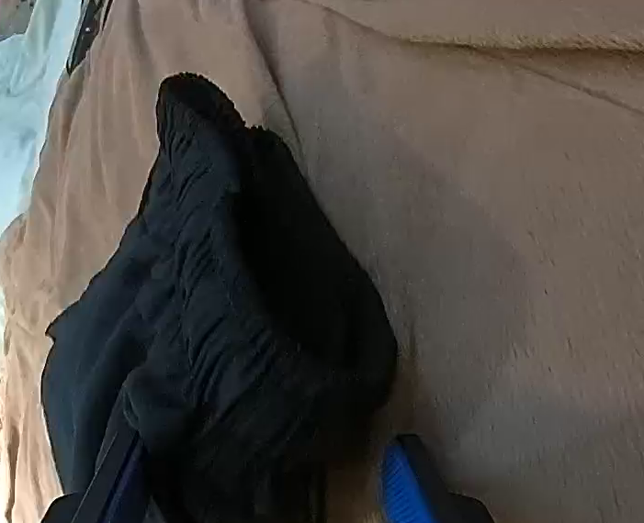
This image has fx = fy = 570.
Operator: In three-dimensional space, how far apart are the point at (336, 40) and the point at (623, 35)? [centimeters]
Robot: It's about 9.9 centimeters.
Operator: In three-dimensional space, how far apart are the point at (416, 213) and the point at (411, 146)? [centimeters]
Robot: It's about 1.9 centimeters.
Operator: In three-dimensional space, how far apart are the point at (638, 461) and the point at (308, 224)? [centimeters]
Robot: It's about 9.6 centimeters.
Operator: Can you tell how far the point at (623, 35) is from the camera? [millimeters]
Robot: Maybe 103 millimeters.
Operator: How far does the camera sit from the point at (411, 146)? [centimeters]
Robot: 14.9 centimeters or so.
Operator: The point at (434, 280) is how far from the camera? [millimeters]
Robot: 136 millimeters, roughly.
